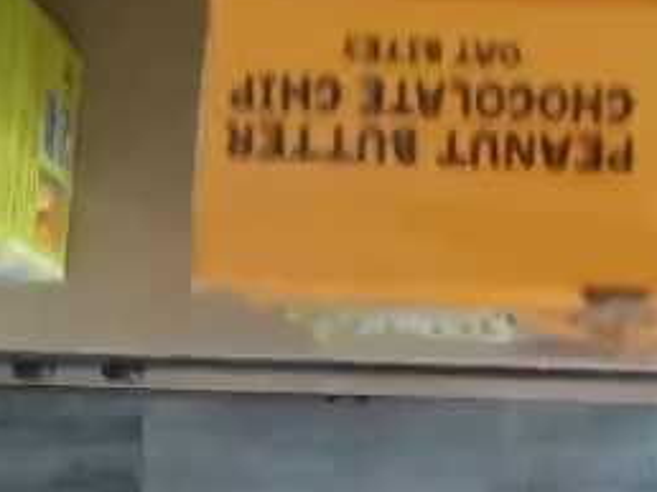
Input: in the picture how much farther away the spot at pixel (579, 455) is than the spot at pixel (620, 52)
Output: 846mm
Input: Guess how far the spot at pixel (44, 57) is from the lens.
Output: 308mm
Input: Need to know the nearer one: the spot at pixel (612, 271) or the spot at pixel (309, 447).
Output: the spot at pixel (612, 271)
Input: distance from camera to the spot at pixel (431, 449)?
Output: 1032mm
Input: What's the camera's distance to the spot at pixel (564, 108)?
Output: 176mm
